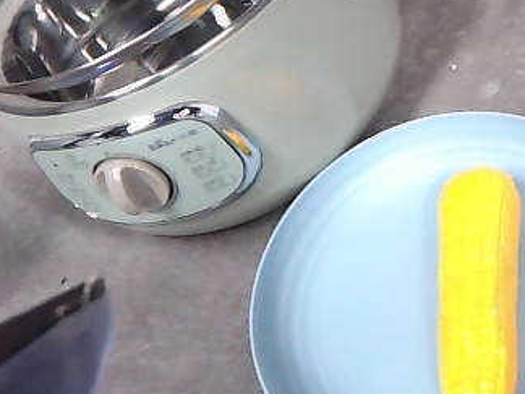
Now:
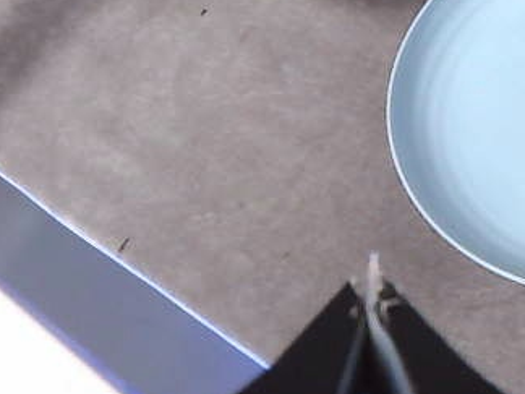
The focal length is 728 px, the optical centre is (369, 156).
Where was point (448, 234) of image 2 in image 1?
out of view
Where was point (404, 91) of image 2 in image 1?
[265, 322]
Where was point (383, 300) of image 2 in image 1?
on the gripper
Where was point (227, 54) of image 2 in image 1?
hidden
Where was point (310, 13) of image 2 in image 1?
[169, 263]
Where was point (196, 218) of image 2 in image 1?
out of view
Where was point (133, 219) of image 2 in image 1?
out of view
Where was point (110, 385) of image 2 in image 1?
out of view
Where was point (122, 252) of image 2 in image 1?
out of view
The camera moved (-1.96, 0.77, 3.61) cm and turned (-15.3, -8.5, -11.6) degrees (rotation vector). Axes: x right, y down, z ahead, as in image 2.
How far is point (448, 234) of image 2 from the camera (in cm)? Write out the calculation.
Same point in image 1: out of view, so can't triangulate
Estimated depth ≈ 30.8 cm
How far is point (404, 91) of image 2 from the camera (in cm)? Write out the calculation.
Same point in image 1: (265, 322)
Lens distortion: small
Corrected for the turn = (265, 322) rotated by (15.3, 8.5, 11.6) degrees = (364, 112)
Disparity in x = 364 − 404 = -40 px
Pixels from centre = 364 − 369 = -5 px
Depth = (focal length × move right − pixels from centre × move ahead) / disparity = (728 × (-1.96) − (-5) × 3.61) / (-40) = (-1426.88 − (-18.05)) / (-40) = -1408.83 / (-40) = 35.2 cm
